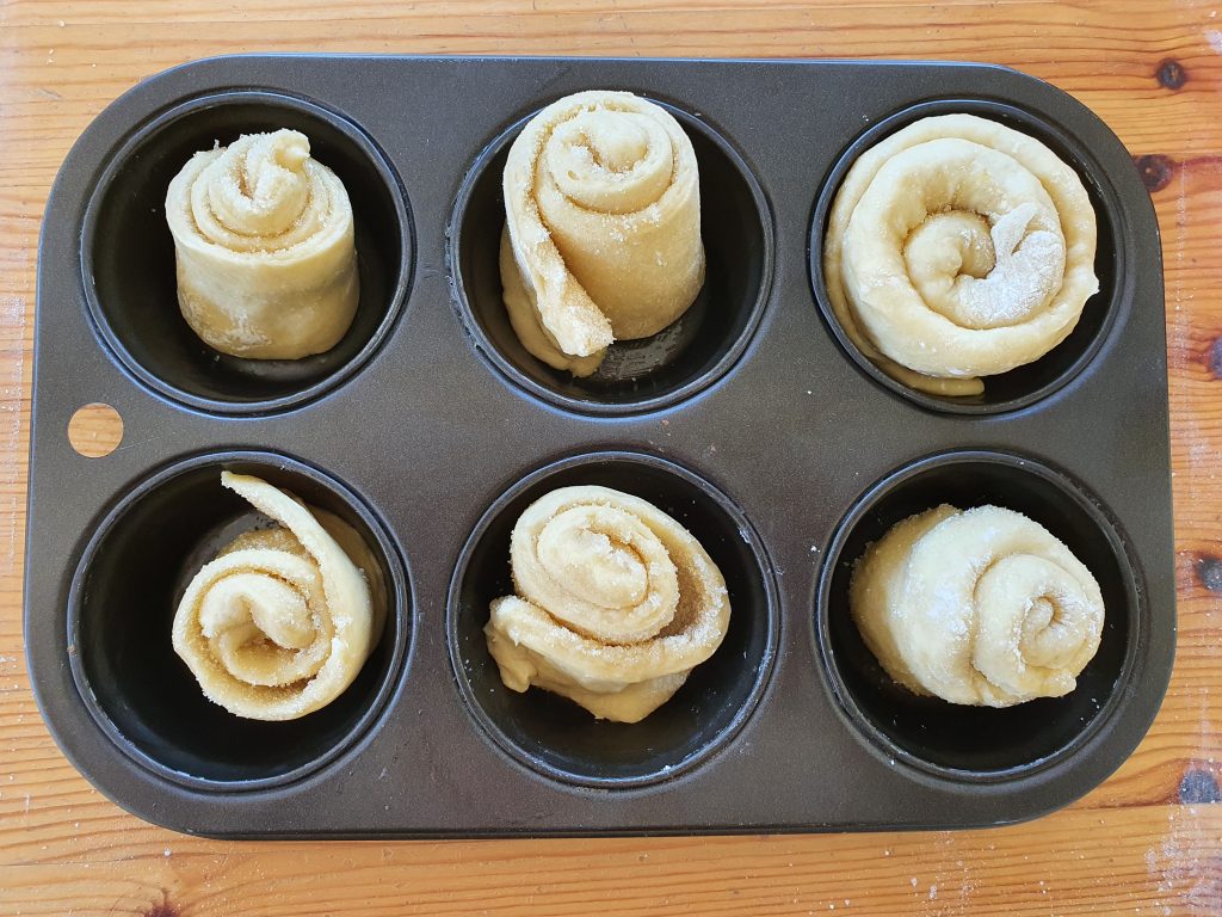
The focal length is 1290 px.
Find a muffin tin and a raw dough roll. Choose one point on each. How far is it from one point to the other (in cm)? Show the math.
Muffin tin: pixel (530, 434), depth ~ 29.1 cm
Raw dough roll: pixel (599, 227), depth ~ 28.1 cm
Gap across the image ~ 4.7 cm
Depth gap = 29.1 - 28.1 = 1.0 cm
Total distance = sqrt(gap across the image**2 + depth gap**2) = sqrt(4.7**2 + 1.0**2) = 4.8 cm
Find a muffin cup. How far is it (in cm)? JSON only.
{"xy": [148, 605], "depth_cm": 30.9}
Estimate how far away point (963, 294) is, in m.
0.286
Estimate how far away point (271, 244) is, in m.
0.287
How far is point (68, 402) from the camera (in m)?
0.289
